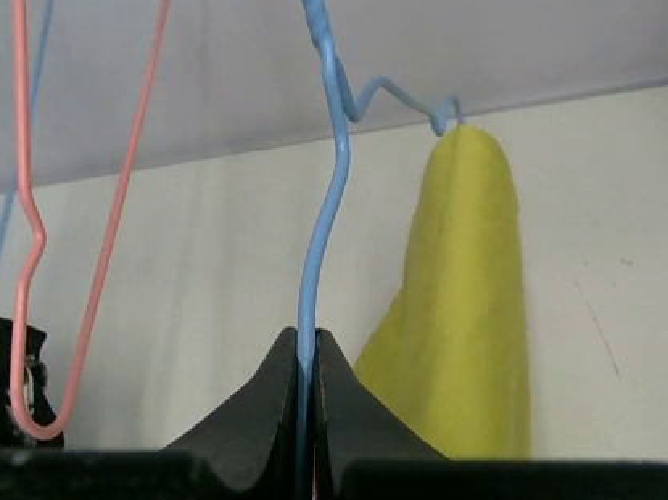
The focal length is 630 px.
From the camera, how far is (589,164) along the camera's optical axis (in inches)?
24.97

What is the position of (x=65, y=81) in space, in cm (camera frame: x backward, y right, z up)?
(-68.7, -29.6, 18.6)

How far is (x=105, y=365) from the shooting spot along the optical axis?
587 millimetres

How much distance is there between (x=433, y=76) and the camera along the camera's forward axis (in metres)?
0.698

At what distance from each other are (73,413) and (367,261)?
0.307 metres

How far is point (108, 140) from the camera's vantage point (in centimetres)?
75.0

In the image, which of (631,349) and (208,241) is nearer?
(631,349)

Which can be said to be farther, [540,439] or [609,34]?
[609,34]

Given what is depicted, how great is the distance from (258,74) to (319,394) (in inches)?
24.71

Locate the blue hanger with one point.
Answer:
(337, 122)

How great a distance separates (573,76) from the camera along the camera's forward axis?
702 millimetres

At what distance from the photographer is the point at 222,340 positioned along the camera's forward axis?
22.86 inches

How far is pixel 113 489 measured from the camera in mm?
33

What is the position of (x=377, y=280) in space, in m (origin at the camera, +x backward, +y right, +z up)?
(-0.592, 0.040, -0.029)

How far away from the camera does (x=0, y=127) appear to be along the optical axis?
732 millimetres

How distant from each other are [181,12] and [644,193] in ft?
1.586

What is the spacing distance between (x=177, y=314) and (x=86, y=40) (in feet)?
0.996

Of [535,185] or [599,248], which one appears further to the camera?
[535,185]
